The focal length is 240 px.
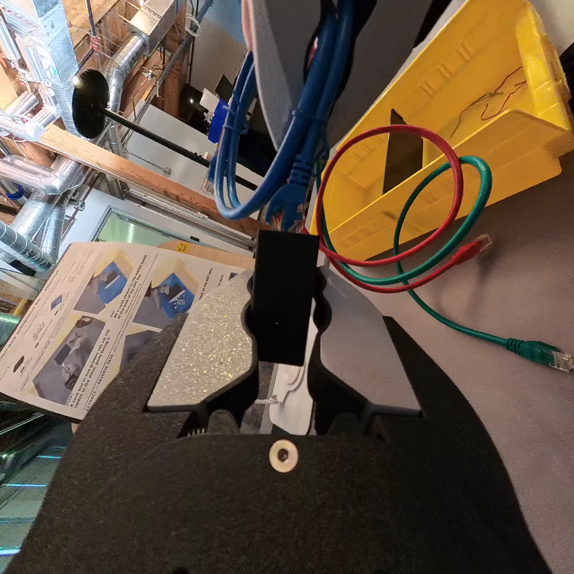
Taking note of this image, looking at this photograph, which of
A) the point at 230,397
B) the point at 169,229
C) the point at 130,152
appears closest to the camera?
the point at 230,397

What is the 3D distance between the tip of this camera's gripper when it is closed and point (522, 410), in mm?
220

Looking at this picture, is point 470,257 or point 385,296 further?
point 385,296

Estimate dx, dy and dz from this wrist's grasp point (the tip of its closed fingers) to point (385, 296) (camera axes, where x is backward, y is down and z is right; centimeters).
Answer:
(-21.6, 2.3, 14.9)

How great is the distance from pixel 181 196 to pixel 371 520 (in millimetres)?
3229

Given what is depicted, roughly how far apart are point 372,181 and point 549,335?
0.393 m

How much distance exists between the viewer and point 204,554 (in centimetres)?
3.8

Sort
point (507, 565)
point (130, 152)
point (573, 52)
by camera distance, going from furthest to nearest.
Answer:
point (130, 152) > point (573, 52) > point (507, 565)

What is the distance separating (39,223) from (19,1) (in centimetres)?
184.8

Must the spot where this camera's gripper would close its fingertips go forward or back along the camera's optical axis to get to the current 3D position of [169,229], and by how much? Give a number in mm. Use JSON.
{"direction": "forward", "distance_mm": 3806}

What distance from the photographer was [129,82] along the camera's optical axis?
433.2 centimetres

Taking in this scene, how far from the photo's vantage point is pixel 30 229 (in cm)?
259.3

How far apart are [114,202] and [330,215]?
4.397 meters

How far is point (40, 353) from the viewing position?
387mm

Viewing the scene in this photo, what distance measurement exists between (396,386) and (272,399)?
476 millimetres

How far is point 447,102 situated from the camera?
1.120 feet

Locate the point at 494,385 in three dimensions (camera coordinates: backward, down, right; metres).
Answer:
(-0.212, 0.087, 0.182)

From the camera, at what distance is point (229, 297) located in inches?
4.01

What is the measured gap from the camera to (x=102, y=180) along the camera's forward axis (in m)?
3.874

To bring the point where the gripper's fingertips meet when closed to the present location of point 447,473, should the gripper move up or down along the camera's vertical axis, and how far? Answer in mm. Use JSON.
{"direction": "down", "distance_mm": 48}

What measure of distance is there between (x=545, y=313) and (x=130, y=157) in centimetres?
596.7

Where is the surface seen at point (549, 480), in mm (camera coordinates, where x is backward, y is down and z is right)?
(-166, 134, 182)

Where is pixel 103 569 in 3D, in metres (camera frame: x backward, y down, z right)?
(-0.036, 0.042, -0.027)

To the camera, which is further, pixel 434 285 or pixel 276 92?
pixel 434 285

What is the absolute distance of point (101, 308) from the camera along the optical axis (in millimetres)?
402

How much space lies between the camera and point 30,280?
2218 millimetres

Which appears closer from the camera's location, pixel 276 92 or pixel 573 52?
pixel 276 92
